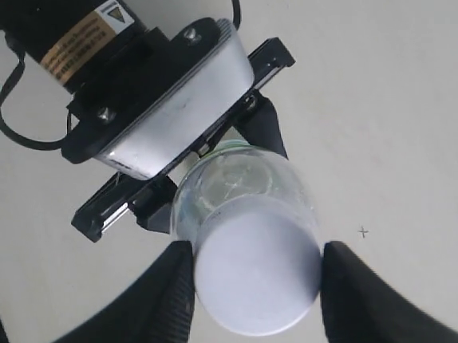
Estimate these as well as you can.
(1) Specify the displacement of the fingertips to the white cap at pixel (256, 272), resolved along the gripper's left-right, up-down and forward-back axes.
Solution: left by 0.1 centimetres, up by 1.3 centimetres, back by 1.8 centimetres
